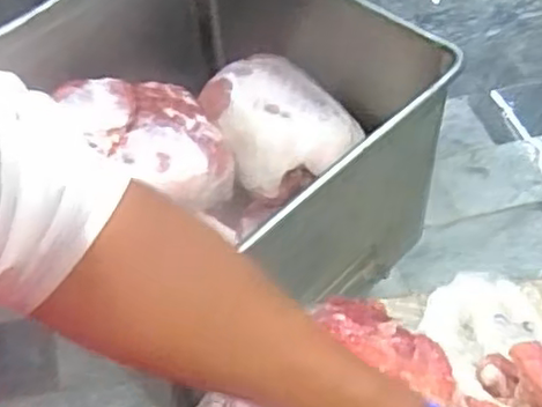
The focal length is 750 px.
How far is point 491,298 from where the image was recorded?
0.742 meters

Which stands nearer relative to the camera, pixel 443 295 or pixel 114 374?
pixel 443 295

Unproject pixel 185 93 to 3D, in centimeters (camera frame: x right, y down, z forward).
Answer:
(-15.9, -20.6, 139.6)

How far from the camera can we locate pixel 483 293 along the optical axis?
745 mm

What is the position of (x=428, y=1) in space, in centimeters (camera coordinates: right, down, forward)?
(48.0, -61.7, 232.1)

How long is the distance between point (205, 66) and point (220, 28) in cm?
8.6

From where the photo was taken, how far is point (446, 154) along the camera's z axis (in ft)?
6.288

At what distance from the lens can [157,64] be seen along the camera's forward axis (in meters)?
1.531

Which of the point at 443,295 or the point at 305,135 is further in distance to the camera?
the point at 305,135

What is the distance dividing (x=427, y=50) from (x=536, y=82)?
0.952m

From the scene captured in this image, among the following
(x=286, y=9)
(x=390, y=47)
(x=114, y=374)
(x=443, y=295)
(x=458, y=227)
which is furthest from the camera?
(x=458, y=227)

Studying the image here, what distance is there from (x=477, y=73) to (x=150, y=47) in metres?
0.978

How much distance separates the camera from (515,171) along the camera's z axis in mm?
1854

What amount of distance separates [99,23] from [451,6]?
1.205 m

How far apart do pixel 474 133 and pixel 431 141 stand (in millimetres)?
727

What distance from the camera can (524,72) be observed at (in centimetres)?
206.4

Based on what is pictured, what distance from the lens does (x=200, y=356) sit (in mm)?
395

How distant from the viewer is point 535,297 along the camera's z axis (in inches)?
31.20

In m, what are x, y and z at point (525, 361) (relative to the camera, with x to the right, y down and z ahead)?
(0.193, 0.120, 0.578)

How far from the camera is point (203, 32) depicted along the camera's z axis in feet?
4.916

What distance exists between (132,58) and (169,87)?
0.186m

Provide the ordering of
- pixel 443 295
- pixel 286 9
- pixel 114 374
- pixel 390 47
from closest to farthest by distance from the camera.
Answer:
pixel 443 295, pixel 390 47, pixel 286 9, pixel 114 374

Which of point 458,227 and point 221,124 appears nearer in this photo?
point 221,124
